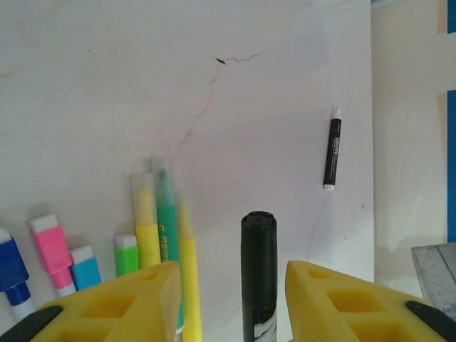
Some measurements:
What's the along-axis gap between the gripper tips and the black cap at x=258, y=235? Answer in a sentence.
Ignoring sideways offset, the black cap at x=258, y=235 is ahead of the fingertips along the tool axis by 7 millimeters.

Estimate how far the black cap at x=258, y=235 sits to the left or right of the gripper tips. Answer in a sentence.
Lining my fingers up with the black cap at x=258, y=235 takes a sideways move of 9 millimeters right.

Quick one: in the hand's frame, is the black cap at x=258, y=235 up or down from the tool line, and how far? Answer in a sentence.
In the tool frame, the up-or-down offset from the tool line to the black cap at x=258, y=235 is 11 millimeters up.

